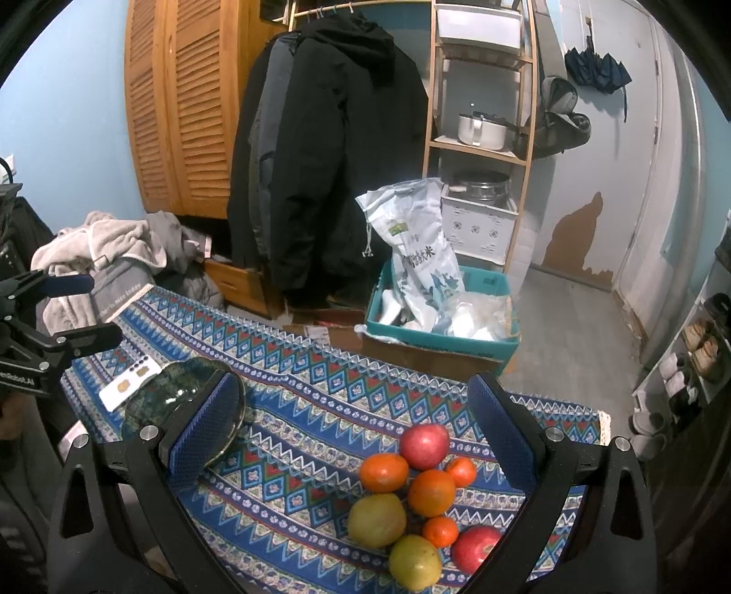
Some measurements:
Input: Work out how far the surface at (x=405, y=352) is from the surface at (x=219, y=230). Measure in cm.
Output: About 96.0 cm.
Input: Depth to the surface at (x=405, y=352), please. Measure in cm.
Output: About 61.9 cm.
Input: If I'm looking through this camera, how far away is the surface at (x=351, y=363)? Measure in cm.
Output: About 47.7 cm.
